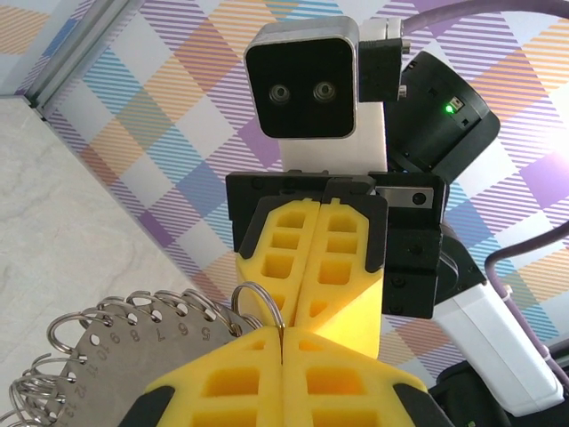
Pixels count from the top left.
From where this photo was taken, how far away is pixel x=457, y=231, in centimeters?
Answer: 65
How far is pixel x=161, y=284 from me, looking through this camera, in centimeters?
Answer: 64
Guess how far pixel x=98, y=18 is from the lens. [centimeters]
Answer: 59
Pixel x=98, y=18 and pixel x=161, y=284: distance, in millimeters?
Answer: 473
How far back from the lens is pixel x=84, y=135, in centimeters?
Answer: 71
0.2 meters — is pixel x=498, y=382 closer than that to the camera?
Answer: no
